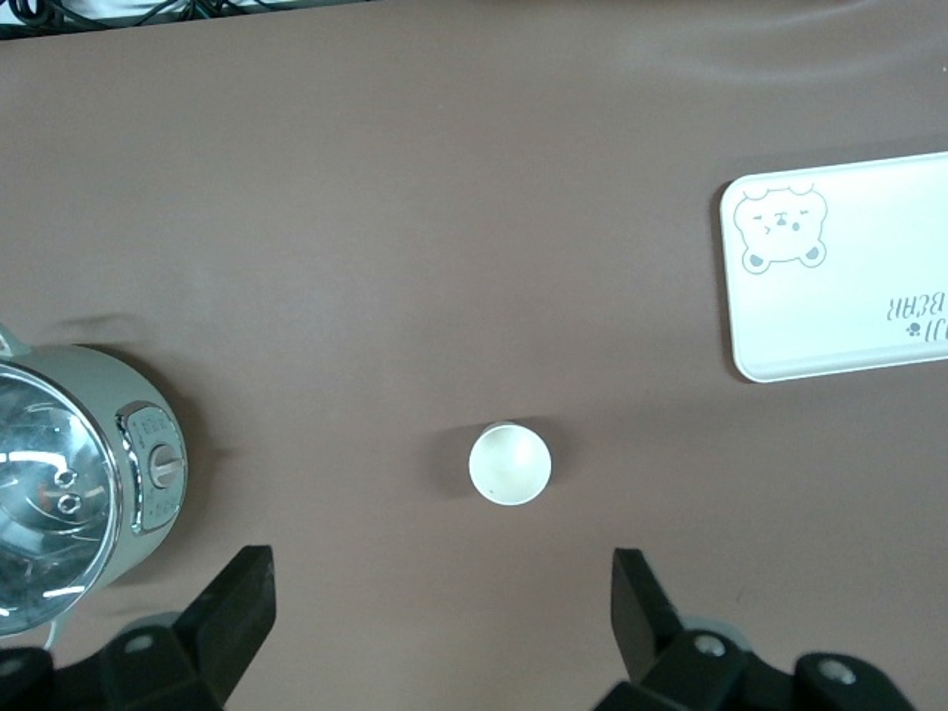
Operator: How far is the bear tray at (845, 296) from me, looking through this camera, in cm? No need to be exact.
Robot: The depth is 62 cm.
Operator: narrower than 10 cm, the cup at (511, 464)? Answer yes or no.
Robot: yes
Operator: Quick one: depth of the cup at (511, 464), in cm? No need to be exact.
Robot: It's 59 cm away.
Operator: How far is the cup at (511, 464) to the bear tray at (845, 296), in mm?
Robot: 407 mm or so.
